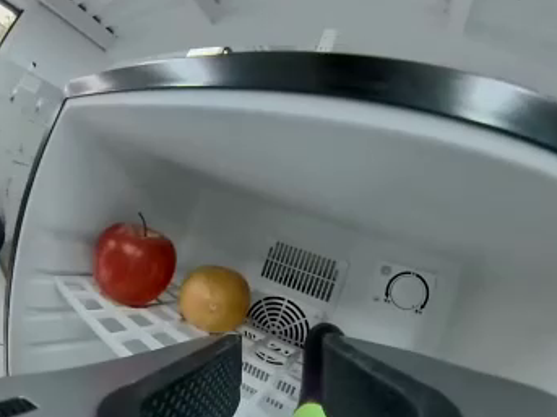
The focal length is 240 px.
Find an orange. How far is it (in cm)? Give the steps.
Pixel: (215, 297)
Opposite edges: (181, 288), (247, 310)
Size in pixels = sqrt((247 - 181)^2 + (310 - 288)^2) = 70 px
Physical size ≈ 6.0 cm
Depth = focal length * physical size / size in pixels = 240 * 6.0 / 70 = 20.6 cm
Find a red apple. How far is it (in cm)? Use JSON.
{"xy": [137, 263], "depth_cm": 18.9}
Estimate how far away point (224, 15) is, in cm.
174.8
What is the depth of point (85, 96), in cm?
14.7
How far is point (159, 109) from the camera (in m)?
0.12
